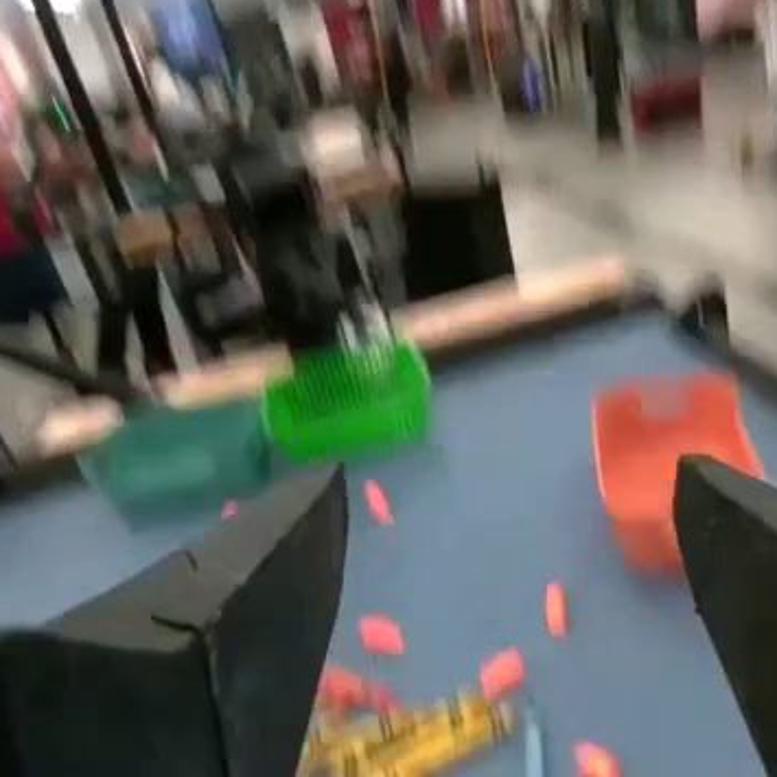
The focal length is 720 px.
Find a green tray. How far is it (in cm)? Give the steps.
Pixel: (349, 406)
Opposite edges: (262, 411), (430, 395)
Span in the image = √((430 − 262)² + (411 − 395)²) = 169 px
Actual span ≈ 15.3 cm
Depth = focal length × actual span / span in the image = 720 × 15.3 / 169 = 65.2 cm
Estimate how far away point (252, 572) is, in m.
0.070
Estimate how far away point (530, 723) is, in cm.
36.9
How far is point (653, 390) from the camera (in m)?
0.546
